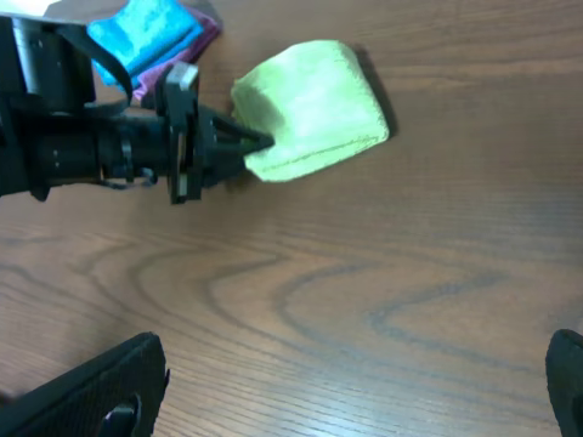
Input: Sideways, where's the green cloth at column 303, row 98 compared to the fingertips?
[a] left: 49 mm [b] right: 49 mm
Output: a
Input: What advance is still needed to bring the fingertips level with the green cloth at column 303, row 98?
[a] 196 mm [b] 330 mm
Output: b
